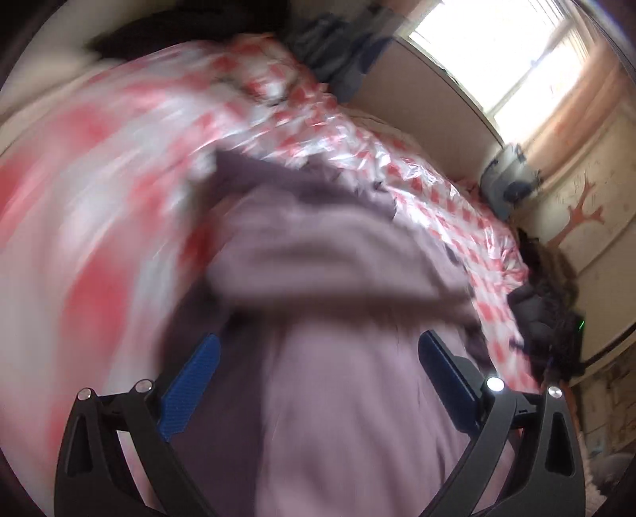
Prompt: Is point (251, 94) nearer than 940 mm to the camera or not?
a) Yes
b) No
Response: a

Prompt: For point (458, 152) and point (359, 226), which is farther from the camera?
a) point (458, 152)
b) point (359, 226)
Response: a

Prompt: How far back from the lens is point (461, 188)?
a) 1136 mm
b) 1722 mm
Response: a

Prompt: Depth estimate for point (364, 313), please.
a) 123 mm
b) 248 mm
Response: b

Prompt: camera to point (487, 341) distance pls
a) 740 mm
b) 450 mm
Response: b

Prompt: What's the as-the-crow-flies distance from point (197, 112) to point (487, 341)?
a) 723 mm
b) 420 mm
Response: a

